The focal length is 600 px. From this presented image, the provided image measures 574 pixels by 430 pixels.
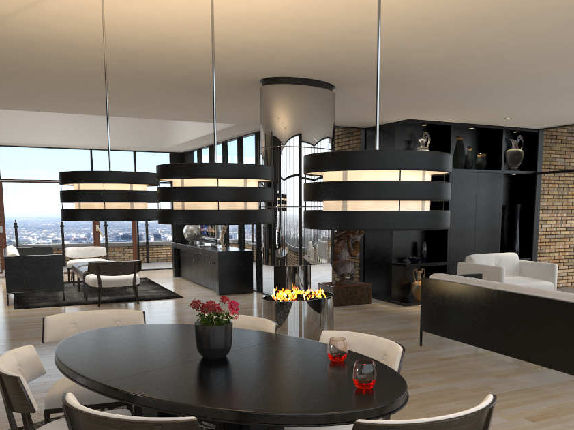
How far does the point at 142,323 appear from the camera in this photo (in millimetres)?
3975

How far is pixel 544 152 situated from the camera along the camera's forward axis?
388 inches

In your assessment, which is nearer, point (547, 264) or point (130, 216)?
point (130, 216)

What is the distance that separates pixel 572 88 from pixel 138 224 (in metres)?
10.0

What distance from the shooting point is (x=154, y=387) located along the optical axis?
239cm

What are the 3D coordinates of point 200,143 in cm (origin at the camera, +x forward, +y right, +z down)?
(1241, -174, -141)

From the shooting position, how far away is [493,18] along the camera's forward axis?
164 inches

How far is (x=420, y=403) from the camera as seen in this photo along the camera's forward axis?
14.5 ft

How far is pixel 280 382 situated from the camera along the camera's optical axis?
2.44m

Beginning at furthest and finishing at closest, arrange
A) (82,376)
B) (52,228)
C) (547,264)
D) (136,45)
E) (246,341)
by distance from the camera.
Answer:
(52,228) > (547,264) > (136,45) > (246,341) > (82,376)

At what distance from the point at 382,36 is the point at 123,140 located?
9733mm

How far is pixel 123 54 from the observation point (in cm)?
524

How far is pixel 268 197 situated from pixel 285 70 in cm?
328

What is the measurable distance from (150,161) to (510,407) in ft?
37.2

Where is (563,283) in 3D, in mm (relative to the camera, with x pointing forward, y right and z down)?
(9421, 4418, 1078)

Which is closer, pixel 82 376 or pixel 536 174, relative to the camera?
pixel 82 376

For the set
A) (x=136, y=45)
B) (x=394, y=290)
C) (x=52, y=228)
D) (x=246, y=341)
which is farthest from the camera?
(x=52, y=228)

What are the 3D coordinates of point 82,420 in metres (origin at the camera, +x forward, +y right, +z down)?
(2.03, -0.71, 0.71)

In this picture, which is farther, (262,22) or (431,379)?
(431,379)

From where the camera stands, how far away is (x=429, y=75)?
235 inches

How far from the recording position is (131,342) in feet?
10.5

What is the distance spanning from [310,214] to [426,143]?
7640 mm

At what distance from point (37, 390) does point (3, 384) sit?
8.45ft
